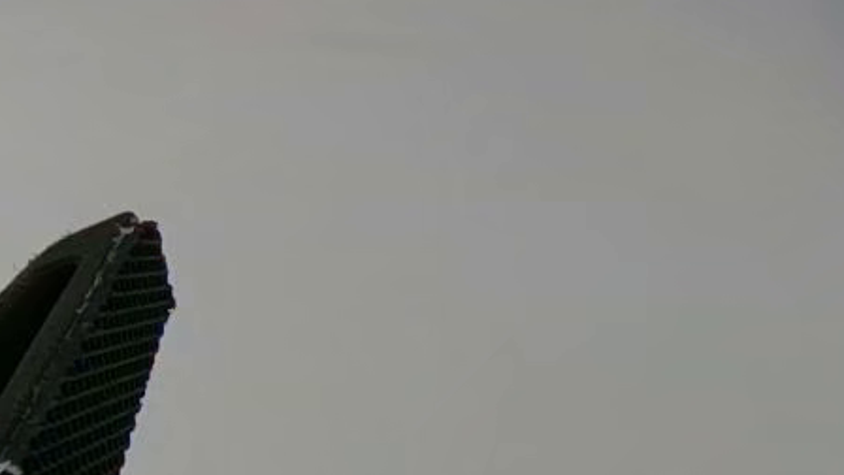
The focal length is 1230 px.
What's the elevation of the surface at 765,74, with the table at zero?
0 cm
